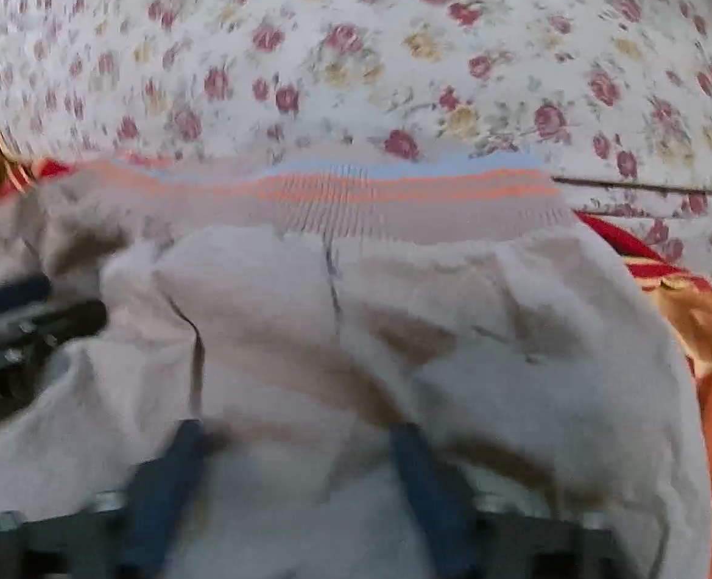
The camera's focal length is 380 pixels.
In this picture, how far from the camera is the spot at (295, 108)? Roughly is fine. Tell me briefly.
From the viewpoint of this photo, the spot at (295, 108) is 26 centimeters away.
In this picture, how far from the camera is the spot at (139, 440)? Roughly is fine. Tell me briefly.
From the viewpoint of this photo, the spot at (139, 440) is 10 centimeters away.
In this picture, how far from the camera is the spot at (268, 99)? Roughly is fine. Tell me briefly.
From the viewpoint of this photo, the spot at (268, 99) is 26 centimeters away.
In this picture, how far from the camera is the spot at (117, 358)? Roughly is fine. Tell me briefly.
From the viewpoint of this photo, the spot at (117, 358) is 12 centimeters away.
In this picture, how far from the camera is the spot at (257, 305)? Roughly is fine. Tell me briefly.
From the viewpoint of this photo, the spot at (257, 305) is 12 centimeters away.
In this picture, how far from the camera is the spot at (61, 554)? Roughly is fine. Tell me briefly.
From the viewpoint of this photo, the spot at (61, 554) is 4 centimeters away.
